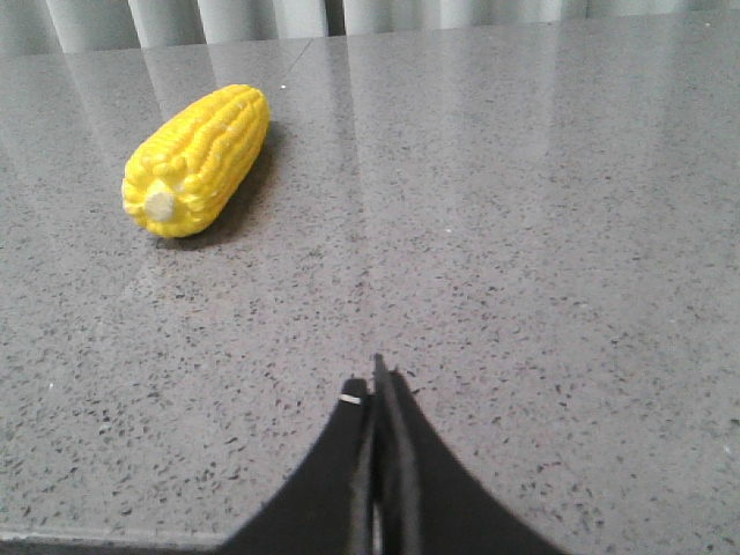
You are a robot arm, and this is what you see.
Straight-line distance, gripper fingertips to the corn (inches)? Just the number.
7.5
